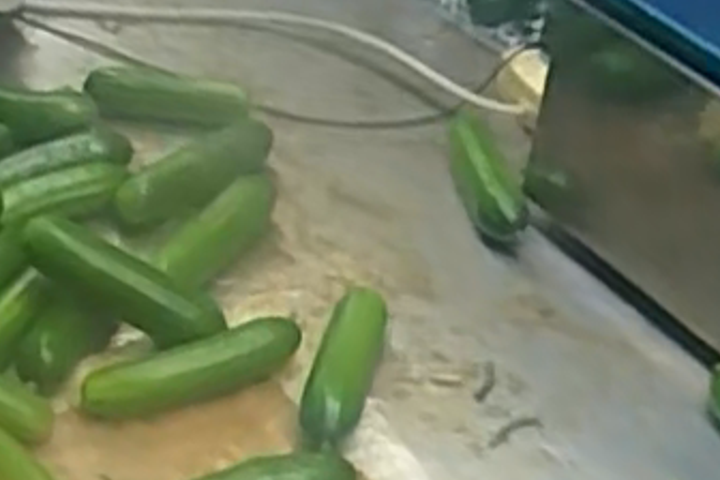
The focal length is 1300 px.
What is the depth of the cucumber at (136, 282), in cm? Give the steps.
Edges: (26, 224), (207, 336)
Physical size ≈ 11.7 cm
Apparent size = √((207 - 26)² + (336 - 224)²) = 213 px
Depth = focal length · physical size / apparent size = 1300 · 11.7 / 213 = 71.4 cm
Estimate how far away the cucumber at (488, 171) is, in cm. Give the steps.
Edges: (456, 115), (514, 242)
Physical size ≈ 8.8 cm
Apparent size = √((514 - 456)² + (242 - 115)²) = 140 px
Depth = focal length · physical size / apparent size = 1300 · 8.8 / 140 = 81.7 cm
